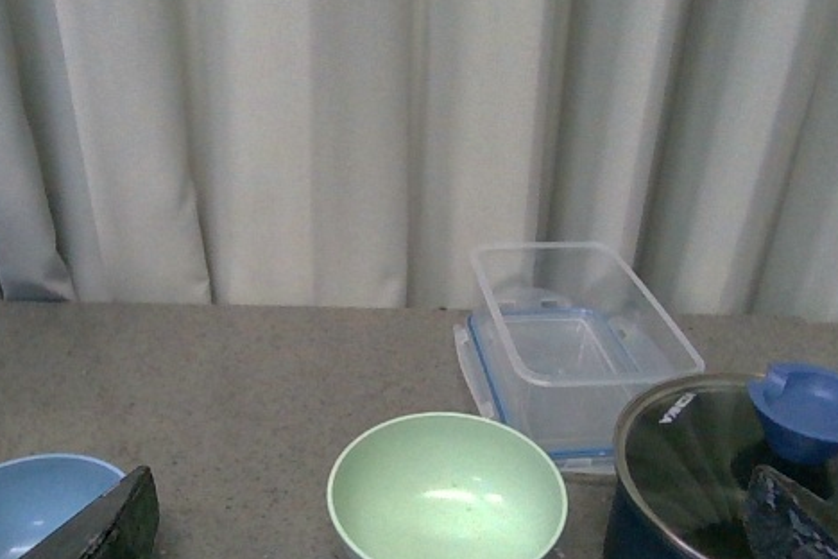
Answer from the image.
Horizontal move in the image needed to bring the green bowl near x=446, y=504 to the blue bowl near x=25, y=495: left.
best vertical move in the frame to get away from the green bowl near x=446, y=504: up
